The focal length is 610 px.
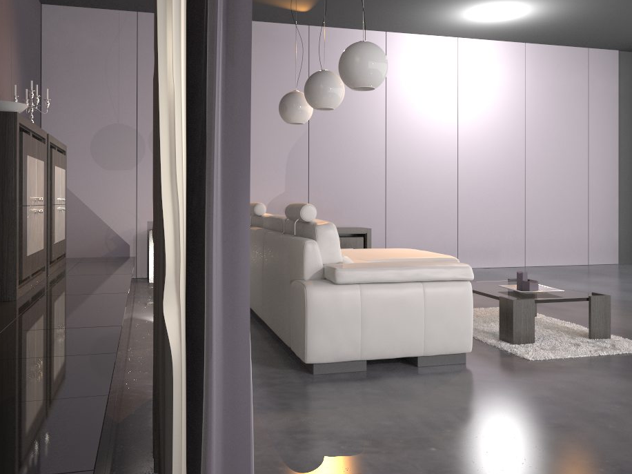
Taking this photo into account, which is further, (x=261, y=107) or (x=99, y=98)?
(x=261, y=107)

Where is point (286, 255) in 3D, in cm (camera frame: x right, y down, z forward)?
(-16, 10, 341)

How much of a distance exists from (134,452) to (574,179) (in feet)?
25.1

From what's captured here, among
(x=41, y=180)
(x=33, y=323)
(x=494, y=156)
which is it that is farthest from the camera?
(x=494, y=156)

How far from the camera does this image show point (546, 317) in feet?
15.1

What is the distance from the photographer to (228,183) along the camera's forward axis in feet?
4.57

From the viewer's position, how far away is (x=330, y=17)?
22.8 ft

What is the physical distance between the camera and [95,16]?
6607mm

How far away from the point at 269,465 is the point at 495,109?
6.90 m

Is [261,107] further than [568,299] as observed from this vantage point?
Yes

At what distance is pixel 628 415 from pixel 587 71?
275 inches

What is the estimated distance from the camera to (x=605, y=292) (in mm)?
5916

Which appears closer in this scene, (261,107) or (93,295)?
(93,295)

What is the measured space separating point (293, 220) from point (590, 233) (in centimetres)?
620

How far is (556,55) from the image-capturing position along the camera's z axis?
8198 mm

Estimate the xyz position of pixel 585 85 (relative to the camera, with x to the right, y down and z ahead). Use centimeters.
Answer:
(372, -209, 834)

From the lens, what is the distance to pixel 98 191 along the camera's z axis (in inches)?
265

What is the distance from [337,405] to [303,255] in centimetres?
86

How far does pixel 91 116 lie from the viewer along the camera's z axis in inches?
262

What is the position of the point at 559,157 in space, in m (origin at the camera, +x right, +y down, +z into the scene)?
(3.31, -1.08, 8.29)

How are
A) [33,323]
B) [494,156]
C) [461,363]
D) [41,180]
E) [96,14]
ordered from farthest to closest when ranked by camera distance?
[494,156], [96,14], [41,180], [461,363], [33,323]

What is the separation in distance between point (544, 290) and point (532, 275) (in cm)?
335

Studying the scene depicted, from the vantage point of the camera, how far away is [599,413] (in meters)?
2.56
